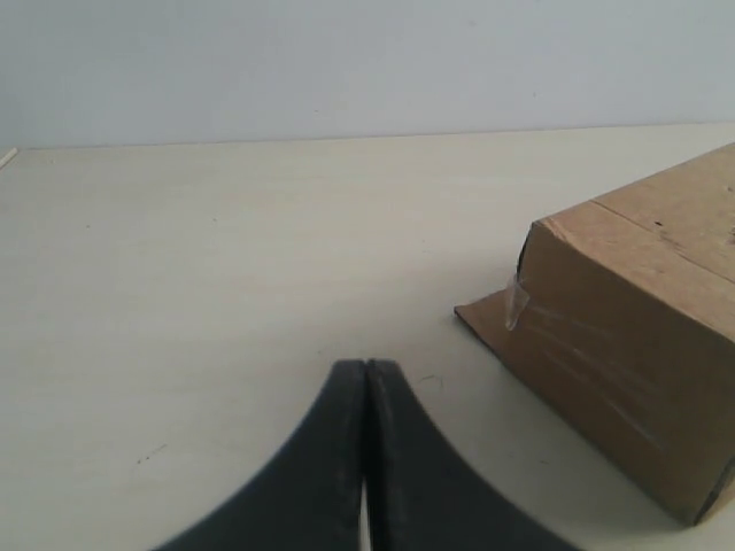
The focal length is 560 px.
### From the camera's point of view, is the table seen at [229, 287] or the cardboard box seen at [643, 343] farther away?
table

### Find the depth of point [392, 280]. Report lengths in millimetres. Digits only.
429

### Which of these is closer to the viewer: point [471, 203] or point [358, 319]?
point [358, 319]

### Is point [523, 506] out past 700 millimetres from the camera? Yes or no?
No.

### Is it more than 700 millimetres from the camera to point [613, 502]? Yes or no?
No.

